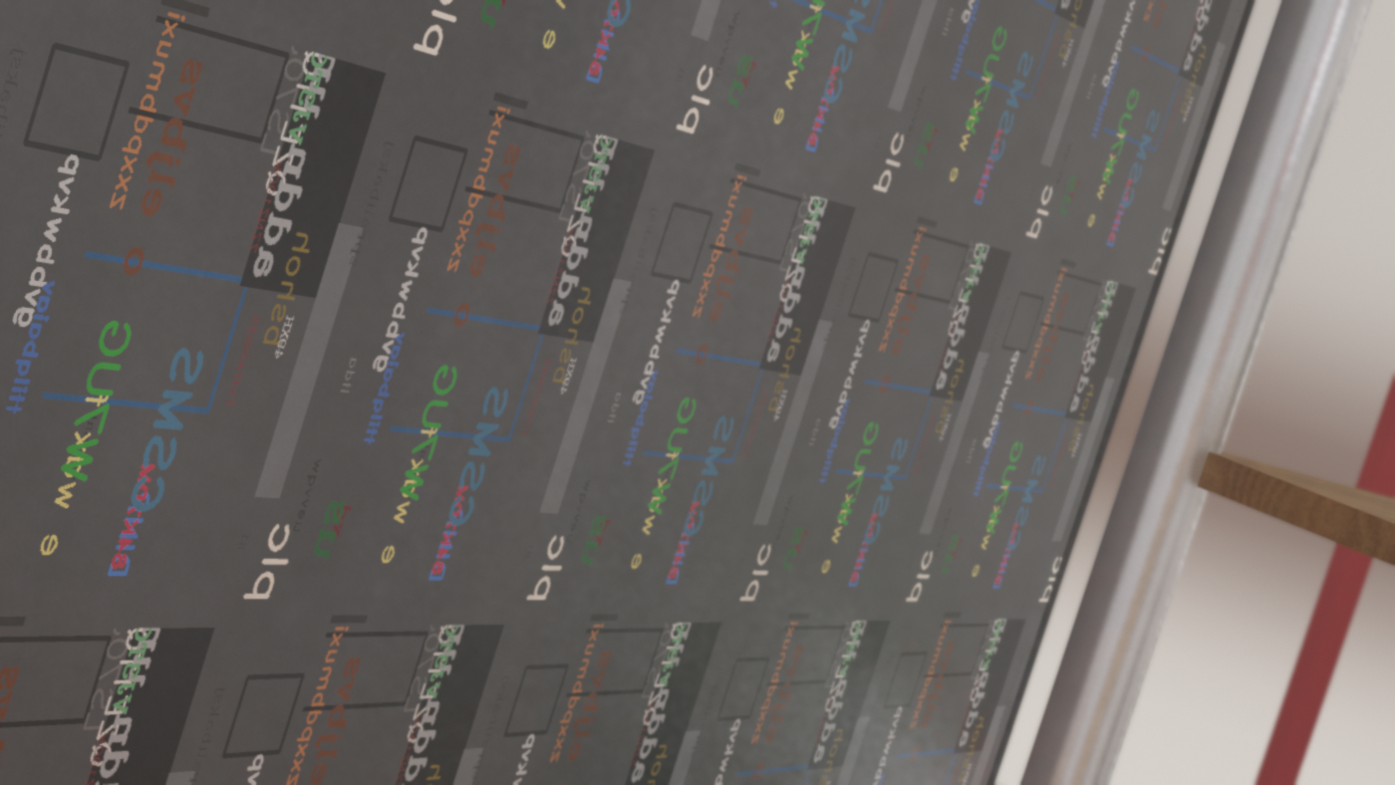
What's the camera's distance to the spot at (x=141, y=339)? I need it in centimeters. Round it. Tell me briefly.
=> The estimated depth of the spot at (x=141, y=339) from the camera is 53 cm.
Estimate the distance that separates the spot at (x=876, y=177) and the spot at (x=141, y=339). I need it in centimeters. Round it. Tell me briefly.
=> The estimated distance from the spot at (x=141, y=339) to the spot at (x=876, y=177) is 27 cm.
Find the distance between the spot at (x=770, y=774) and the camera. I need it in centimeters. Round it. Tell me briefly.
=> From where the picture was taken, the spot at (x=770, y=774) is about 82 cm away.
